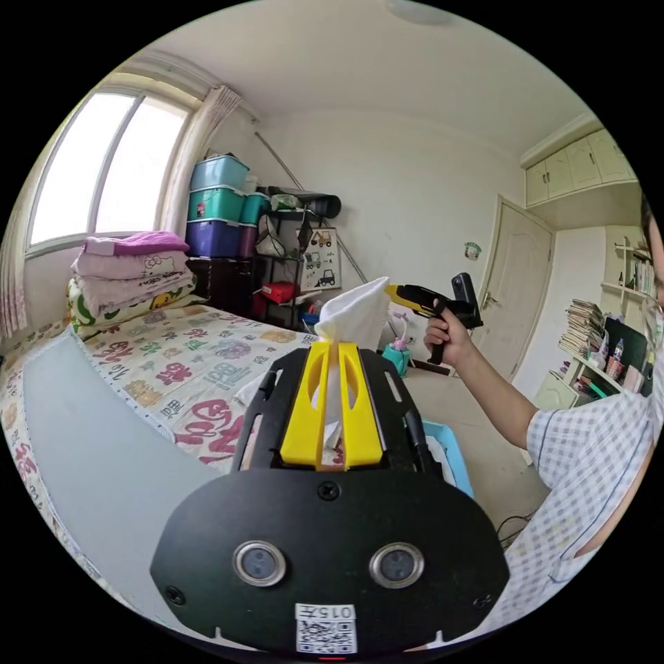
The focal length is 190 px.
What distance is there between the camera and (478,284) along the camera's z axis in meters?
2.947

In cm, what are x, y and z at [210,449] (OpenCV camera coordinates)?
(-52.9, 47.3, 65.8)

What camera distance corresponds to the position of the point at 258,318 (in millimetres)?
3316

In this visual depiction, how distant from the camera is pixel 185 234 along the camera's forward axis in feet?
7.457

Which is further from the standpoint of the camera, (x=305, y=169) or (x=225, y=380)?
(x=305, y=169)

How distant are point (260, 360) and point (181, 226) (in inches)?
106.73

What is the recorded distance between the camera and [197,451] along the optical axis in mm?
615

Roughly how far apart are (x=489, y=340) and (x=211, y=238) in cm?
518.7

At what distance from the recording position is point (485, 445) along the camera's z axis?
1786 mm

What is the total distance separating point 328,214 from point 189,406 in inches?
131.67

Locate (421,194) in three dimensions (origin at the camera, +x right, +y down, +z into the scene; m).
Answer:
(1.569, -2.570, 2.687)

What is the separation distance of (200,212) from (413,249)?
141.28 inches

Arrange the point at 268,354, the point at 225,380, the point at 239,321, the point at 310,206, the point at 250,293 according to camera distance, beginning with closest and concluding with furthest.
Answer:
1. the point at 225,380
2. the point at 268,354
3. the point at 239,321
4. the point at 310,206
5. the point at 250,293

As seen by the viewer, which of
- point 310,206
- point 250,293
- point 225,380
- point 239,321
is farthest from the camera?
point 250,293

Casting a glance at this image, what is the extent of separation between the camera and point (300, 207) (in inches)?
107.34

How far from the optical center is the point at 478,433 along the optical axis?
201.5 centimetres

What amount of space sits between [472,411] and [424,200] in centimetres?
365.1

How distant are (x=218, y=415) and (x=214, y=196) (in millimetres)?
2993

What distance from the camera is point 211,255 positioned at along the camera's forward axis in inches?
92.63

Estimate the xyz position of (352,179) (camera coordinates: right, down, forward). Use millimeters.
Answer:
(347, -2916, 2840)

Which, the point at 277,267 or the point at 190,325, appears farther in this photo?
the point at 277,267

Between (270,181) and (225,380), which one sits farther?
(270,181)

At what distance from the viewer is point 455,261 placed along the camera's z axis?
293.7cm
